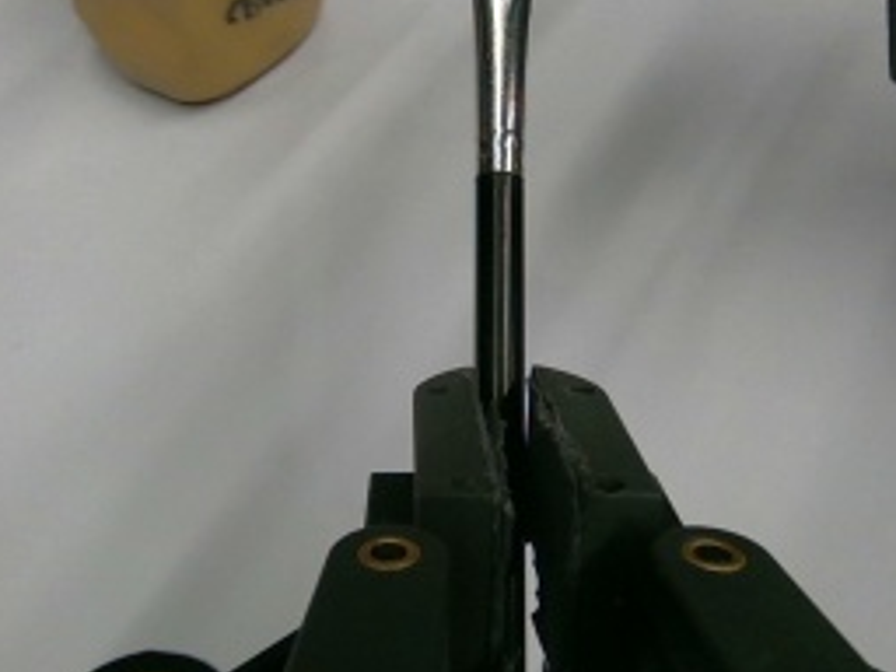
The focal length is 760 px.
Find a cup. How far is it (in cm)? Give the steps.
Location: (197, 26)
Edges: (92, 35), (306, 35)
Size in the image = 306 − 92 = 214 px
Actual size ≈ 7.0 cm
Depth = focal length × actual size ÷ size in the image = 760 × 7.0 ÷ 214 = 24.9 cm
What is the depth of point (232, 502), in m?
0.206
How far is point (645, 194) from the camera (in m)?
0.258
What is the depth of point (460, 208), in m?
0.250
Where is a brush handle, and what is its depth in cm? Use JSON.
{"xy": [498, 281], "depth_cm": 9.6}
